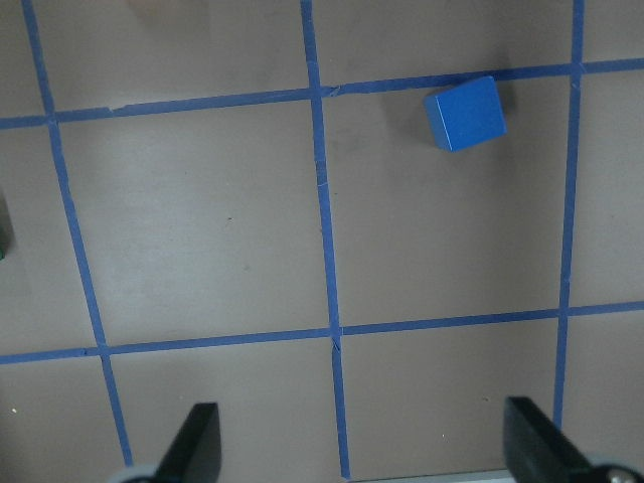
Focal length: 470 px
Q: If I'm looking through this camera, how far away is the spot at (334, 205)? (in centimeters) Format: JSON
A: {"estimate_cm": 45.4}
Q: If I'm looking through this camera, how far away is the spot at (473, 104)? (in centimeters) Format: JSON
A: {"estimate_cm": 38.1}
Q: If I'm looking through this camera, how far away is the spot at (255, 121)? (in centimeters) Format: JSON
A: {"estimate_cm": 43.2}
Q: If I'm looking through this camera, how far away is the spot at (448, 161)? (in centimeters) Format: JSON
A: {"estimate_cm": 44.3}
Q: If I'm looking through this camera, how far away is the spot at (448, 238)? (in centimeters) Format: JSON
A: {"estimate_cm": 46.3}
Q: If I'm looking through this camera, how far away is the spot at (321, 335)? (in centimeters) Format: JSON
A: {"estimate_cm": 49.0}
